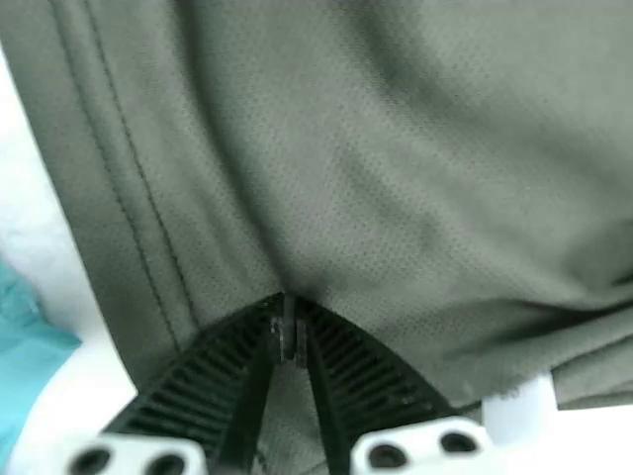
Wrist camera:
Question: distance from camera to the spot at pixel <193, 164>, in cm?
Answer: It's about 11.8 centimetres away.

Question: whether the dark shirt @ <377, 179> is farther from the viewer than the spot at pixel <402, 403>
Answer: yes

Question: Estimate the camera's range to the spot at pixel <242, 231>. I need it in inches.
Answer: 4.9 inches or so.

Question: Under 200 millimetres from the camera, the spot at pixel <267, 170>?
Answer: yes

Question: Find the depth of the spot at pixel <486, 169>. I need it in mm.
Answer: Depth: 118 millimetres.

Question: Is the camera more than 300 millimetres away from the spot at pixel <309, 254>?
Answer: no

